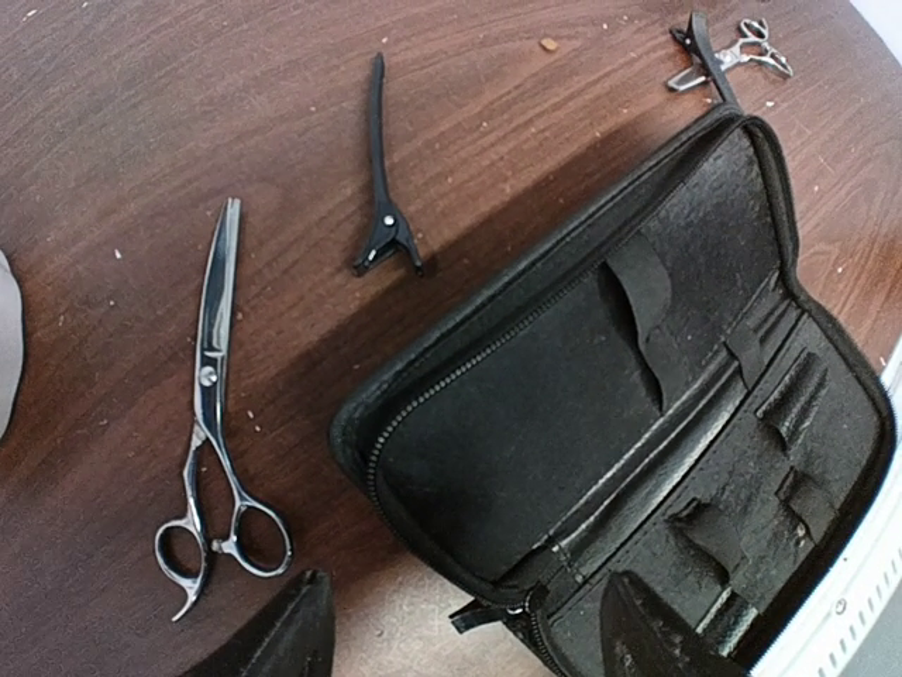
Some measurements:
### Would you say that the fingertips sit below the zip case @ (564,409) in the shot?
yes

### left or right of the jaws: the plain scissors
left

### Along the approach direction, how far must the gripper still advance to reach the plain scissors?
about 73 mm

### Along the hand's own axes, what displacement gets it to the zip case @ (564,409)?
right by 31 mm, up by 7 mm, forward by 67 mm

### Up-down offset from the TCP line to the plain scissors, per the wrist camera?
up by 5 mm

